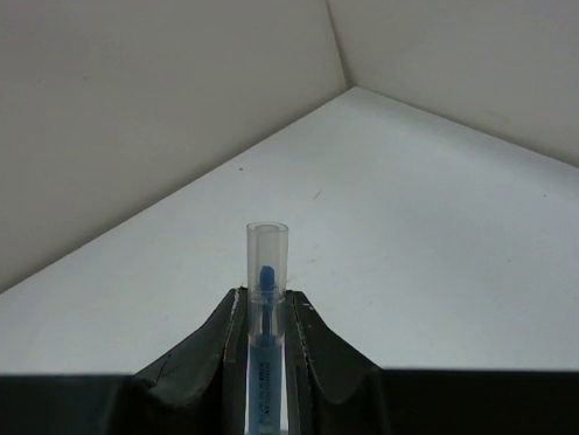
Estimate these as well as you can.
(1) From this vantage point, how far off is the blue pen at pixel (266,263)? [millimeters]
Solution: about 150 mm
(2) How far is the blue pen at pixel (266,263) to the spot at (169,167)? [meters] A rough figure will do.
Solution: about 0.57 m
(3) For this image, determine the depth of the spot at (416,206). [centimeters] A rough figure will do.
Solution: about 48 cm
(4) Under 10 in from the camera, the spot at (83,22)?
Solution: no
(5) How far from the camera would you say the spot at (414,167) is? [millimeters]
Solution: about 529 mm
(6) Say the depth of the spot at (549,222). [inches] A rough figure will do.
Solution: about 16 in
